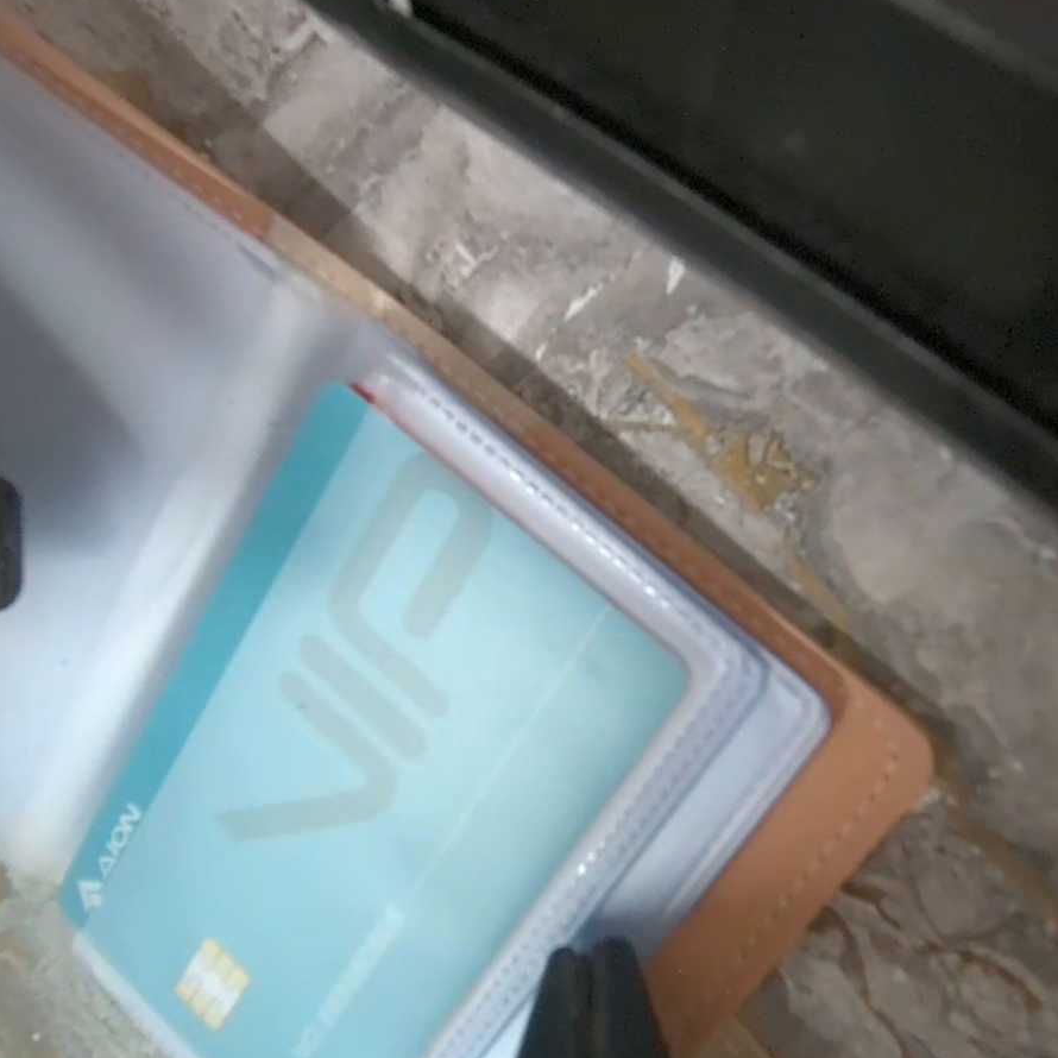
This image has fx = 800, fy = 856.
Hey, how wide's the teal VIP card at (409, 712)? (in centimetres) 5.5
